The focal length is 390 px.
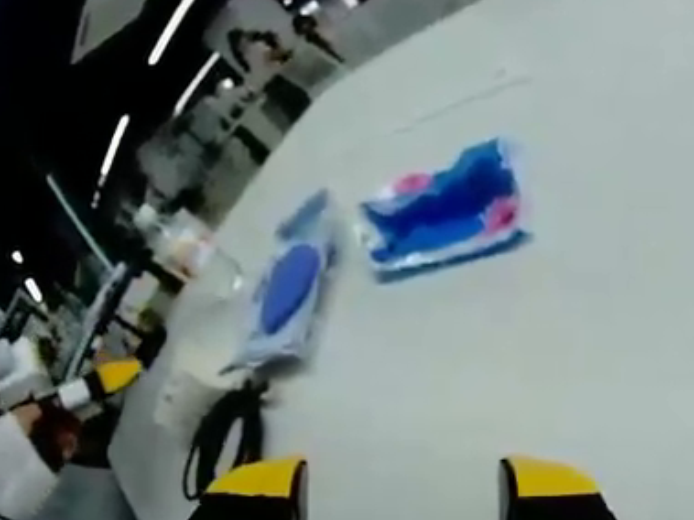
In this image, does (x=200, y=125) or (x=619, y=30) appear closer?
(x=619, y=30)

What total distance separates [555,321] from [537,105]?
232mm

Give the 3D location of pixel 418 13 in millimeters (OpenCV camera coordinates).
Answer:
(183, -720, 950)

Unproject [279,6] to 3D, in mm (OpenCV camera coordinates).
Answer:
(-774, -2625, 3363)

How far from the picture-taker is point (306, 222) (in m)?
0.445

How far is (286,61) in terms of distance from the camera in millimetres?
2739

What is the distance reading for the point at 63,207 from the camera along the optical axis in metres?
0.607

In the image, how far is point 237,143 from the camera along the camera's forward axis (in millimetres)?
4305

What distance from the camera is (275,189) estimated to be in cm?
73.5

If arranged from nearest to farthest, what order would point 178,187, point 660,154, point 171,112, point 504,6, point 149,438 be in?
point 660,154
point 149,438
point 504,6
point 171,112
point 178,187

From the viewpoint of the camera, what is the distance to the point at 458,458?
0.540 feet

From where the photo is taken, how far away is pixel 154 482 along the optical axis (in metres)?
0.375

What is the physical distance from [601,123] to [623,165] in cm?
5.7

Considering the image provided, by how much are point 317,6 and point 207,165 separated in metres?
2.286

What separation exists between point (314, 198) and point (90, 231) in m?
0.531

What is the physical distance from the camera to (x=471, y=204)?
26.4cm

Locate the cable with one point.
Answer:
(216, 436)

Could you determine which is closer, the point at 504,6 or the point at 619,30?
the point at 619,30
